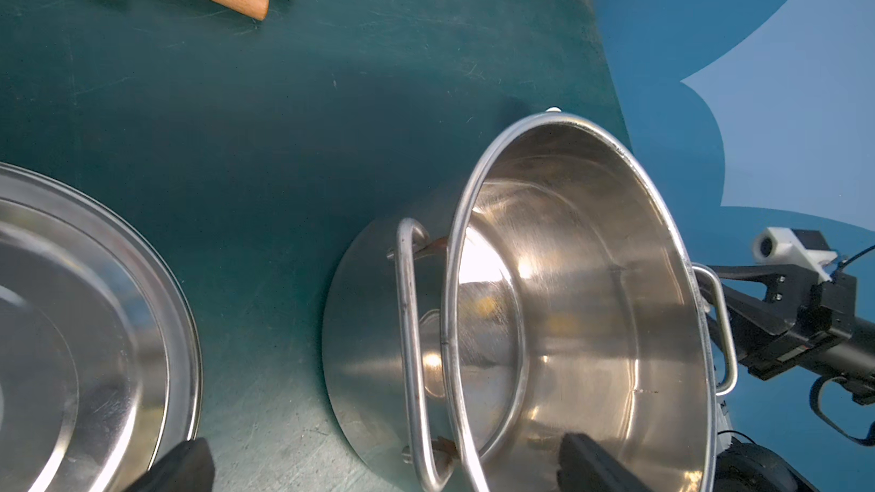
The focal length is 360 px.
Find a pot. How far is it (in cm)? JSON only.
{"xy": [526, 325], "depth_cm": 40.2}
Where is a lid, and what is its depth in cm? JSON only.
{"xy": [39, 347], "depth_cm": 19.5}
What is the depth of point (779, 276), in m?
0.330
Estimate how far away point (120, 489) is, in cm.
20.7
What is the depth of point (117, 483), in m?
0.207
